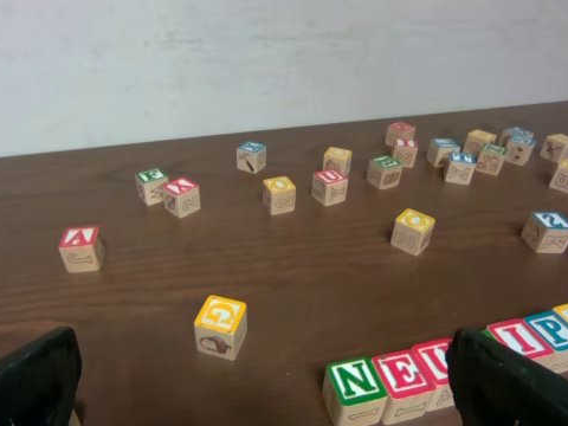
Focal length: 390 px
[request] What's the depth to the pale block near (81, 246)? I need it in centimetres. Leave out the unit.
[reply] 34.0
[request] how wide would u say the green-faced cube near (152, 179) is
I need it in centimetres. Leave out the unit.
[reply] 3.5
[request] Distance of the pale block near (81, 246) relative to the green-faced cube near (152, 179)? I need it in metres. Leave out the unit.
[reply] 0.128
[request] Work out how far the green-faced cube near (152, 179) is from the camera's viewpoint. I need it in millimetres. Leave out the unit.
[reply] 441
